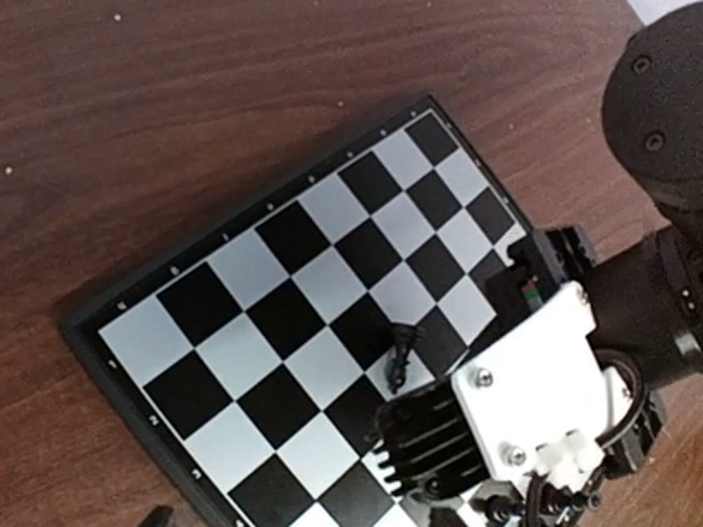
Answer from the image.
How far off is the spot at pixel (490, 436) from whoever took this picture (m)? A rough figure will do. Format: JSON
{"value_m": 0.16}
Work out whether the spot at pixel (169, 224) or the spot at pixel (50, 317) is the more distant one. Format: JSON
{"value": "spot at pixel (169, 224)"}
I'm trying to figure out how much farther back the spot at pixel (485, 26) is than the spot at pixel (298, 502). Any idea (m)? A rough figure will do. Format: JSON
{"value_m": 0.20}
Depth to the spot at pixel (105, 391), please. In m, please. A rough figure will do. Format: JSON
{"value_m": 0.24}
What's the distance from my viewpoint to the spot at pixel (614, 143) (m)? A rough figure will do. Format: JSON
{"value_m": 0.14}
